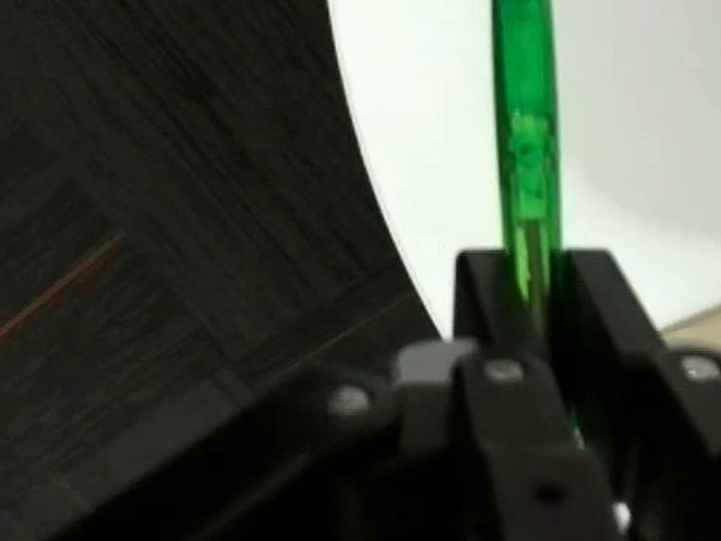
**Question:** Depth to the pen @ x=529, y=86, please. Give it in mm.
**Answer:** The depth is 169mm.

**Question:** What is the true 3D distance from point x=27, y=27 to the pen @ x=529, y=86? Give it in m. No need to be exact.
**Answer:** About 1.15m.

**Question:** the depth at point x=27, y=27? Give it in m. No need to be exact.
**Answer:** The camera is 1.21m from point x=27, y=27.

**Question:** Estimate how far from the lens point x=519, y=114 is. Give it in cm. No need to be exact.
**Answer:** It's roughly 17cm from the lens.

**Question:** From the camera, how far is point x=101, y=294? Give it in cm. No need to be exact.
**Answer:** It's roughly 135cm from the lens.

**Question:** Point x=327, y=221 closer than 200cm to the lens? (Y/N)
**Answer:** Y.

